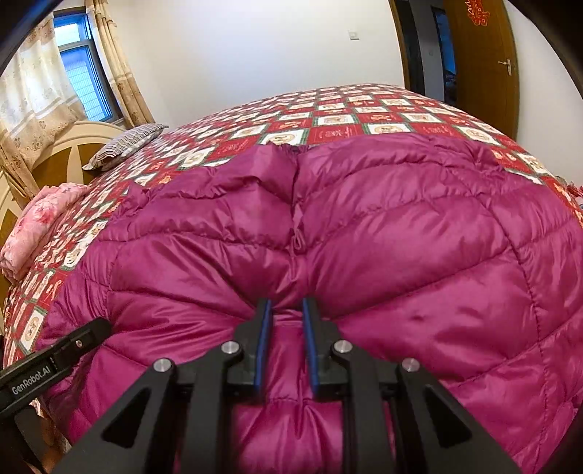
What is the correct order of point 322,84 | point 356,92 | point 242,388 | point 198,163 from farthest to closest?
1. point 322,84
2. point 356,92
3. point 198,163
4. point 242,388

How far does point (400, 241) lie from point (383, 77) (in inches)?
87.80

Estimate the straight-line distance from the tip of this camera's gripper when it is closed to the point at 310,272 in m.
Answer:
0.027

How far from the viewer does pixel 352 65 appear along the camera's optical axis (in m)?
1.419

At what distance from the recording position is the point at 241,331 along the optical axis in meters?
0.088

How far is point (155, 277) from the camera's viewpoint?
12.1 cm

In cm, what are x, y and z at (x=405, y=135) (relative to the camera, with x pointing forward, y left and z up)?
(16.1, -10.8, 10.2)

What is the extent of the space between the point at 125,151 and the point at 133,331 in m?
1.405

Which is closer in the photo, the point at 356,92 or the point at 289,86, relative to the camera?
the point at 356,92

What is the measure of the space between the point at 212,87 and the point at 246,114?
4.807 feet

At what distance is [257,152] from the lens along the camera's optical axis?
0.168 m

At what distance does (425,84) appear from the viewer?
2230 mm

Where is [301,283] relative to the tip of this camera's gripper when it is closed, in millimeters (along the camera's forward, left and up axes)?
(1, -9, 17)

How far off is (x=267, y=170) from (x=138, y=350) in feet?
0.482

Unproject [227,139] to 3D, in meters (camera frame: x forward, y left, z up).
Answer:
(0.458, 0.131, 0.252)

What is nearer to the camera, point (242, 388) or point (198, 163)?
point (242, 388)

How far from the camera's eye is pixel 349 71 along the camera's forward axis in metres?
1.468

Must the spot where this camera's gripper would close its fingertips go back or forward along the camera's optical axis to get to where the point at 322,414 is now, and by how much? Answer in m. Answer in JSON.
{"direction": "back", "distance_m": 0.058}

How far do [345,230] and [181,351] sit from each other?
4.40 inches

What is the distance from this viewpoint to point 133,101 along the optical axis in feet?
4.085

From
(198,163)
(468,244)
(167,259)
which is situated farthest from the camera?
(198,163)

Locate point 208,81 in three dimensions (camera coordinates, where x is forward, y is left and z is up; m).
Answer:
(1.585, 0.720, 1.585)

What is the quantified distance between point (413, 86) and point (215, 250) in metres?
3.840

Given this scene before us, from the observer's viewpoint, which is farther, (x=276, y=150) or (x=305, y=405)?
(x=276, y=150)

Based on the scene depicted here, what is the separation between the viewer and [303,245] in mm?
142

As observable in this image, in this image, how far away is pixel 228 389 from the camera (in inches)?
2.47

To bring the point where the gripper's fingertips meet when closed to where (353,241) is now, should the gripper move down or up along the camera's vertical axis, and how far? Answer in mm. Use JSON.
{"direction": "up", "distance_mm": 41}
